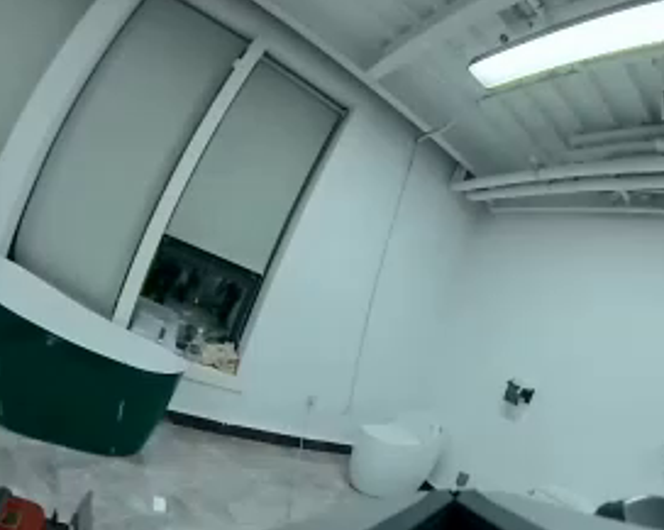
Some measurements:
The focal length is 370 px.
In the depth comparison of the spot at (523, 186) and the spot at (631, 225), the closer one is the spot at (631, 225).
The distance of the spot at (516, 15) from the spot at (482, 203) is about 1.83 m.
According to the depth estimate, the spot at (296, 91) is 2.75 m from the camera.
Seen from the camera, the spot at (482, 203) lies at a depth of 3.24 m.
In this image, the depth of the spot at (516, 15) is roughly 1.65 m.
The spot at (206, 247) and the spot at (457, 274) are 2.03 m apart.
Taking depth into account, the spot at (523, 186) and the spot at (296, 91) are 1.82 m apart.
